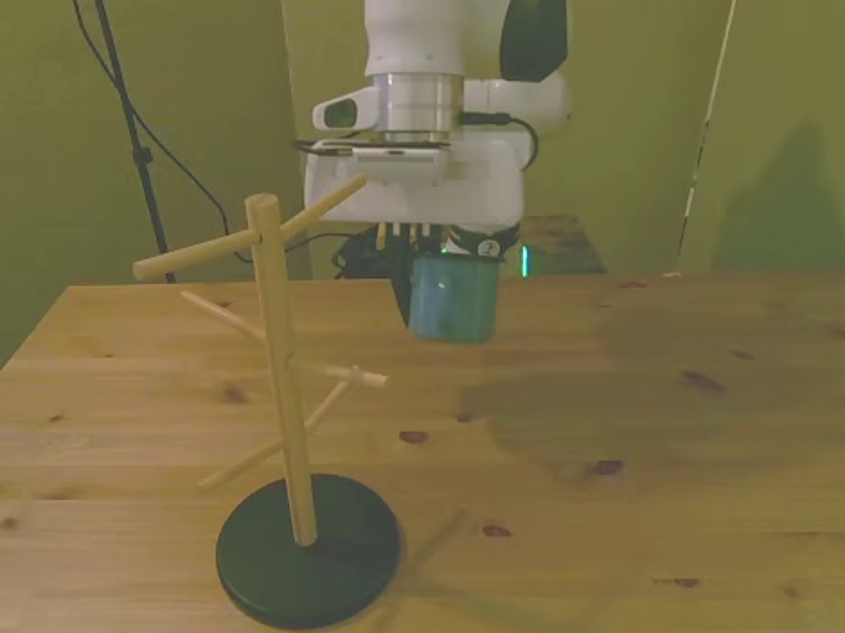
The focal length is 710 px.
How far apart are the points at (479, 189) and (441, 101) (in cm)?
8.1
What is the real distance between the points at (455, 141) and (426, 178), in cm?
4.1
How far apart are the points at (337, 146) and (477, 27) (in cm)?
16.5
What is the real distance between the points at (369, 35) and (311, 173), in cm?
12.9
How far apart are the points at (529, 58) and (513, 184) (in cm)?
12.5
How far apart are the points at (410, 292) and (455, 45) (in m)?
0.217
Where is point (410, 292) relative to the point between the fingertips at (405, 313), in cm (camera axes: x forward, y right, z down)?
-1.8, 0.4, -2.0
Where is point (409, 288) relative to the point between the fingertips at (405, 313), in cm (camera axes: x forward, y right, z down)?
-1.9, 0.3, -2.3
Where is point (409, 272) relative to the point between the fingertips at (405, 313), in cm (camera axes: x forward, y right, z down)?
-2.2, 0.3, -3.8
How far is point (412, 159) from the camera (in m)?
0.625
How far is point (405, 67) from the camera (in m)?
0.583
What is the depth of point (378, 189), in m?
0.637
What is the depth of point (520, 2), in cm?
62.0
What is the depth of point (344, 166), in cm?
64.3
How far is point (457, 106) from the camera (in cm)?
61.1
